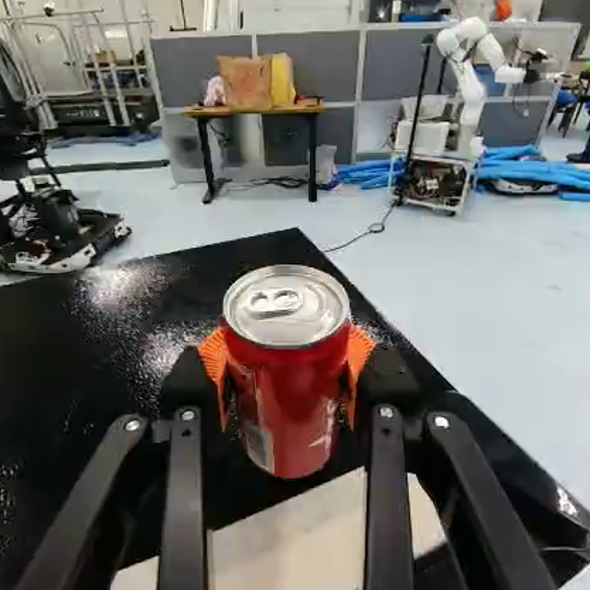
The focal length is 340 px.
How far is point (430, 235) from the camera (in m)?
2.239
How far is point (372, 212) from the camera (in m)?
2.561
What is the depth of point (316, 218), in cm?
250.4
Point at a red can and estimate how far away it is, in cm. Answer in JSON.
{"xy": [285, 321], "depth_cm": 13.7}
